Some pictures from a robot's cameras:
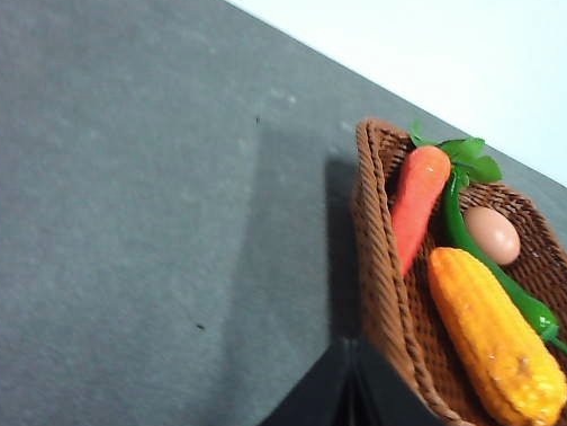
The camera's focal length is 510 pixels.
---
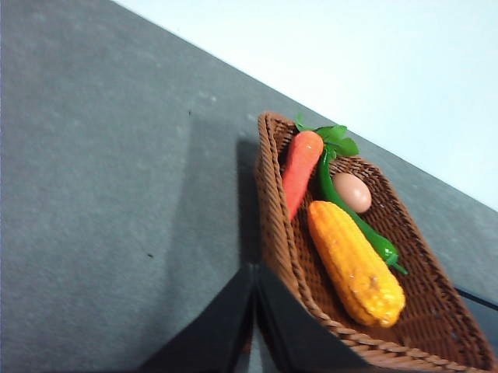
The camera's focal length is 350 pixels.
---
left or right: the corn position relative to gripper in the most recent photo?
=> right
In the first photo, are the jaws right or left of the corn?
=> left
